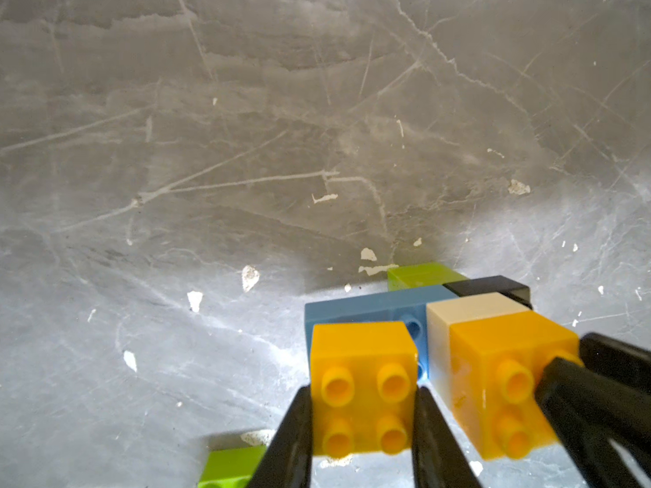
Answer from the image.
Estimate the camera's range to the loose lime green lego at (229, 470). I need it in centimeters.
16.4
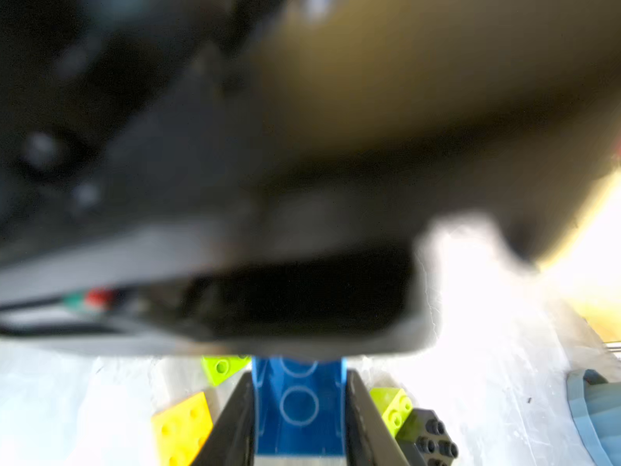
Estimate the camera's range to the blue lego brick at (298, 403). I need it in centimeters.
8.9
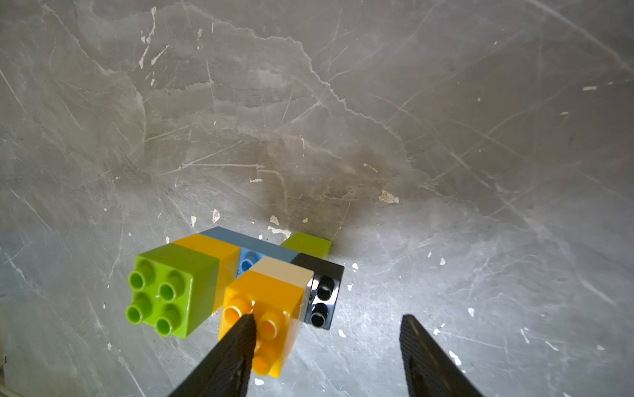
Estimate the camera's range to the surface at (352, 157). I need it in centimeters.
18.1
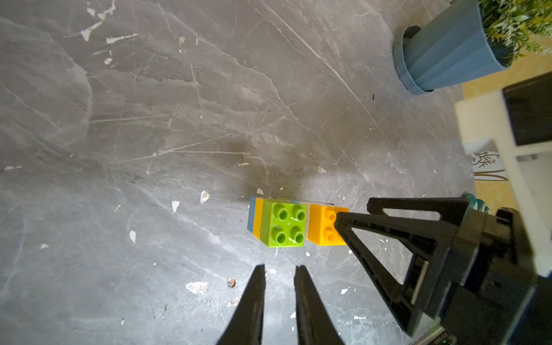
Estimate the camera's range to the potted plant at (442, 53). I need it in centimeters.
32.8
